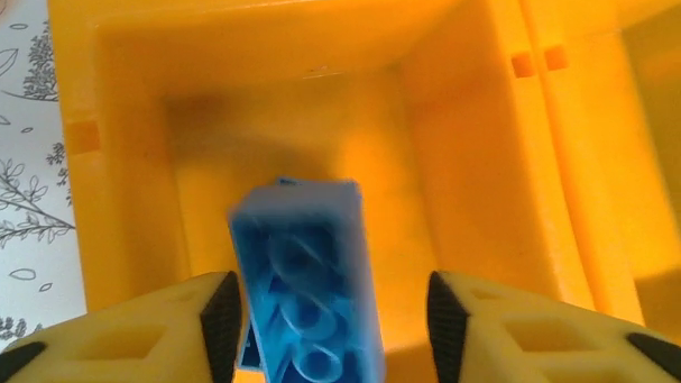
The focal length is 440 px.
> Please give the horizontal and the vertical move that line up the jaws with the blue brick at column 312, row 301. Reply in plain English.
Move 0.006 metres left and 0.023 metres down.
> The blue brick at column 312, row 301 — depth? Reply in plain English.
About 0.121 metres.
